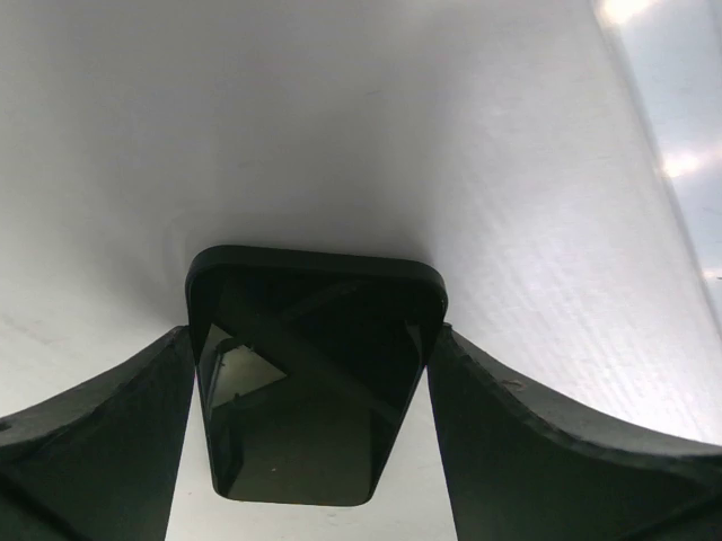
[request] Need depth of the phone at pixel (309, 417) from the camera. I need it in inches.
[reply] 6.7
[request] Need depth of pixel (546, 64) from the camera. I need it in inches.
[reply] 4.2
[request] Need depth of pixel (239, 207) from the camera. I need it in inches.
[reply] 4.9
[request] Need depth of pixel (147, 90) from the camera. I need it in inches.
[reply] 4.1
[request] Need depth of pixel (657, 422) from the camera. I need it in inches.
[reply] 8.1
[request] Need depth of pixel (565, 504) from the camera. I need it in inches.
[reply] 2.8
